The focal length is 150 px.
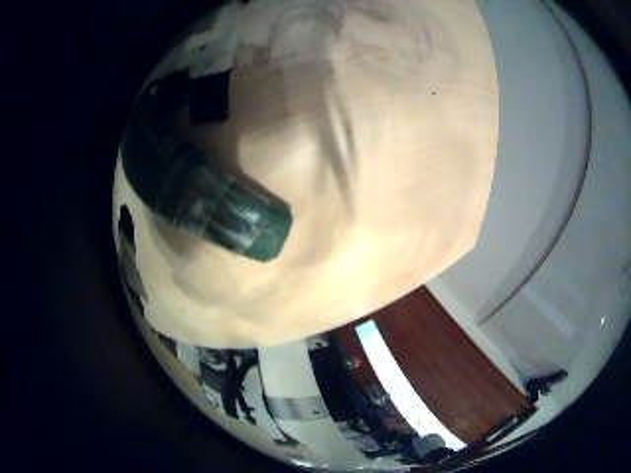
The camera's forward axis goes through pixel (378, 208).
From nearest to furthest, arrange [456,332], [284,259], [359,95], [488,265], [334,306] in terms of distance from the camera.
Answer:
[359,95] < [284,259] < [334,306] < [488,265] < [456,332]

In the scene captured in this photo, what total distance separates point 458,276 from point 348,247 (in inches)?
47.50

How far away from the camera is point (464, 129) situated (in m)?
0.099

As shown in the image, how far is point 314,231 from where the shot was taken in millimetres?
83

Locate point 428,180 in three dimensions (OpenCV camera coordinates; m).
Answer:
(0.037, -0.021, 0.105)

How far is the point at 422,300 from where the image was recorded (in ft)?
4.048

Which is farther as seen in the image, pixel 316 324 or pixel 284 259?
pixel 316 324

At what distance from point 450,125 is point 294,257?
0.140 m

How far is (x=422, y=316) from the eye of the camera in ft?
3.641

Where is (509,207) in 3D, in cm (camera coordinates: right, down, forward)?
(56.9, -0.2, 50.9)

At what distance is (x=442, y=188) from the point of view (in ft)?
0.381

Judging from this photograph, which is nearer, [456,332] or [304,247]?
[304,247]

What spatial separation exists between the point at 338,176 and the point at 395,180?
3.6 centimetres

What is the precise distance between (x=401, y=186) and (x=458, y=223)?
10.1cm

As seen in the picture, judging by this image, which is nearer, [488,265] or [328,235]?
[328,235]

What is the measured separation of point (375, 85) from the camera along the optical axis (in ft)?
0.201

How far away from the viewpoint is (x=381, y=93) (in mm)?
65

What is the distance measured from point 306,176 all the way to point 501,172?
70.7 cm

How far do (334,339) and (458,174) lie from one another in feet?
4.449

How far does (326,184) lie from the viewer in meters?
0.074

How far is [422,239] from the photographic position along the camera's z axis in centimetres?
13.5

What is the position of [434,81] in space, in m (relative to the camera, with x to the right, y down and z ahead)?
(0.036, -0.081, 0.072)

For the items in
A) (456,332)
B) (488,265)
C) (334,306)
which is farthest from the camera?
(456,332)
